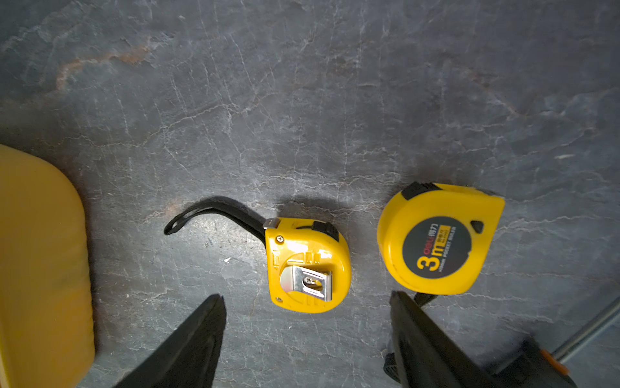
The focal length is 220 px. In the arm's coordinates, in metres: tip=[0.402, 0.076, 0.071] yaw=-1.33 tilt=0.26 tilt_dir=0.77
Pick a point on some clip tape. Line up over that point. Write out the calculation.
Clip tape: pixel (307, 268)
Going straight down, the gripper lands at: (316, 261)
Offset right in the image ≈ -0.006 m
Offset up in the image ≈ -0.006 m
Image right, in the arm's axes = (cos(yaw), sin(yaw)) = (cos(-1.33), sin(-1.33)) = (0.238, -0.971)
Image up, in the arm's axes = (-sin(yaw), cos(yaw)) = (0.971, 0.238)
Move = offset right × image right + offset up × image up = -0.006 × (0.238, -0.971) + (-0.006) × (0.971, 0.238) = (-0.007, 0.004) m
New position = tip + move = (0.402, 0.076) + (-0.007, 0.004) = (0.395, 0.080) m
Distance to move = √((-0.007)² + 0.004²) = 0.008 m
Already lined up (within 0.02 m)? 0.008 < 0.02, so yes
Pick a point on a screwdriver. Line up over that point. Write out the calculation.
Screwdriver: pixel (536, 366)
Going straight down, the gripper lands at: (316, 261)
Offset right in the image ≈ 0.140 m
Offset up in the image ≈ -0.062 m
Image right, in the arm's axes = (cos(yaw), sin(yaw)) = (cos(-1.33), sin(-1.33)) = (0.238, -0.971)
Image up, in the arm's axes = (-sin(yaw), cos(yaw)) = (0.971, 0.238)
Move = offset right × image right + offset up × image up = 0.140 × (0.238, -0.971) + (-0.062) × (0.971, 0.238) = (-0.027, -0.151) m
New position = tip + move = (0.402, 0.076) + (-0.027, -0.151) = (0.375, -0.075) m
Distance to move = √((-0.027)² + (-0.151)²) = 0.153 m
Already lined up (within 0.02 m)? 0.153 ≥ 0.02, so no
